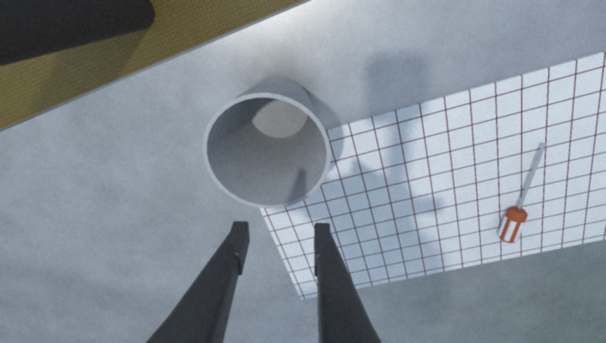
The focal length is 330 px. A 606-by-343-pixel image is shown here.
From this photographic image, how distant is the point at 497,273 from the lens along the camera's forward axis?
43.0 centimetres

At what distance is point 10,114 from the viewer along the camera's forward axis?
993 millimetres

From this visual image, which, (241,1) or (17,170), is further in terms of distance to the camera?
(241,1)

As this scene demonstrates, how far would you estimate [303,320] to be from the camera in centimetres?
48.2

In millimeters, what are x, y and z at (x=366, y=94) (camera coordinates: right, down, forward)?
(62, -74, 320)

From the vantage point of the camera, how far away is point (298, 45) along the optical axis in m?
0.300

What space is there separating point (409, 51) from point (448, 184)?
0.152 metres

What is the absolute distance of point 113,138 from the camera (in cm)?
34.8

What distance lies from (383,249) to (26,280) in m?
0.479

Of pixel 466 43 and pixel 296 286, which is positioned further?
pixel 296 286

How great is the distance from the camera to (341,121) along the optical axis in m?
0.334

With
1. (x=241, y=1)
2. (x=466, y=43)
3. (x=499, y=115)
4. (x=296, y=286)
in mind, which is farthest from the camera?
(x=241, y=1)

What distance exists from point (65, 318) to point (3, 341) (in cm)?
13.2

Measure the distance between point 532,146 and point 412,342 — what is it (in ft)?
1.092

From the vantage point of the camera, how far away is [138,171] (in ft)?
1.202

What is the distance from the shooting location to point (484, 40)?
0.295m

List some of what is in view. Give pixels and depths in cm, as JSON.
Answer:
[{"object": "cup", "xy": [267, 146], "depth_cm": 32.1}, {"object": "screwdriver", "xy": [517, 213], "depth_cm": 36.1}]

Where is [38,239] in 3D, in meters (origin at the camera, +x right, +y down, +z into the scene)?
(-0.330, 0.085, 0.416)
